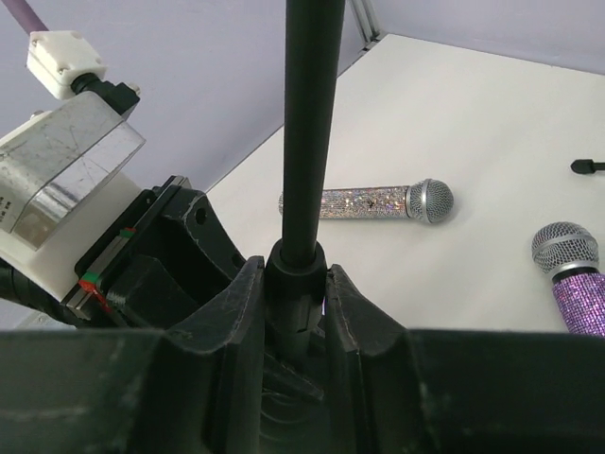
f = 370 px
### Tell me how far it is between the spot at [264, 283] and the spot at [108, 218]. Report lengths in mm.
78 millimetres

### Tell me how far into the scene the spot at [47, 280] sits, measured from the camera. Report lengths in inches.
5.2 inches

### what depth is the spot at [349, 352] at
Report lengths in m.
0.066 metres

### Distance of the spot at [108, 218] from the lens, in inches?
6.0 inches

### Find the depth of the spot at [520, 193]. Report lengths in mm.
412 millimetres

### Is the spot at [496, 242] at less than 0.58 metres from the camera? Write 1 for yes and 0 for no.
1

